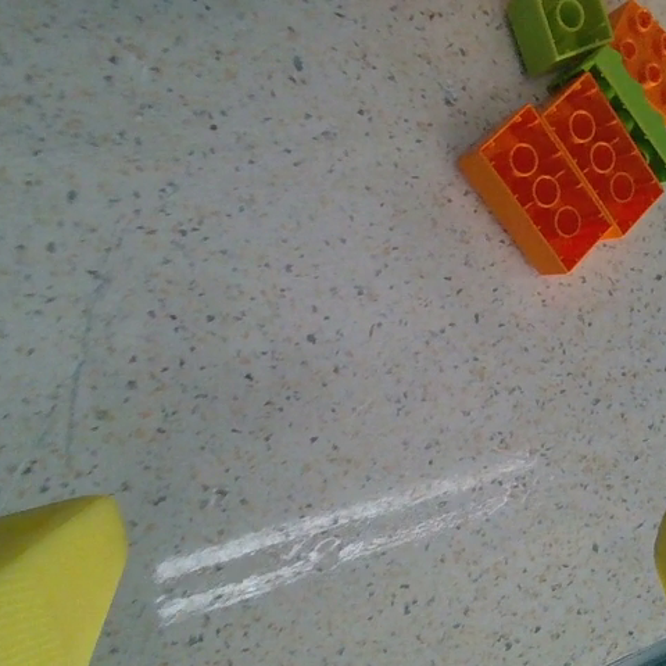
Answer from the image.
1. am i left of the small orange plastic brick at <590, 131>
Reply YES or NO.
YES
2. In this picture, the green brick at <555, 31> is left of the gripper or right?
Right
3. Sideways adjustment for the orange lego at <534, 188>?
Right by 5.7 cm
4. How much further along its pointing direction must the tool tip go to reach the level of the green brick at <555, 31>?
18.7 cm
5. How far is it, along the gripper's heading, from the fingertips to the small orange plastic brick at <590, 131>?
17.2 cm
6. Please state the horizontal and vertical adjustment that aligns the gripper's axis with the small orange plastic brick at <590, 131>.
Right by 8.3 cm, up by 4.6 cm
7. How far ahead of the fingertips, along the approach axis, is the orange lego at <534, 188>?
15.3 cm
